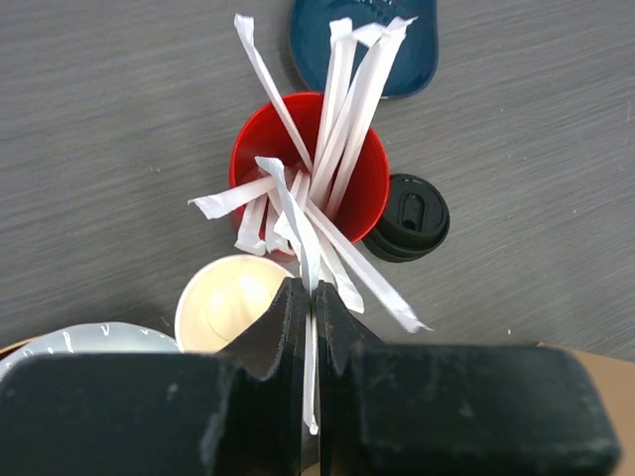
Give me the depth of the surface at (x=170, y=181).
376 millimeters.
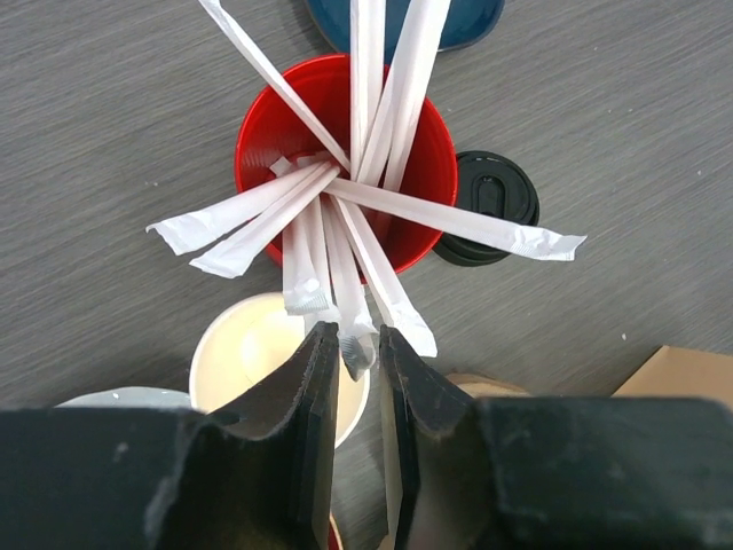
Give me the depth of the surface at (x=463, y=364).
374 millimeters.
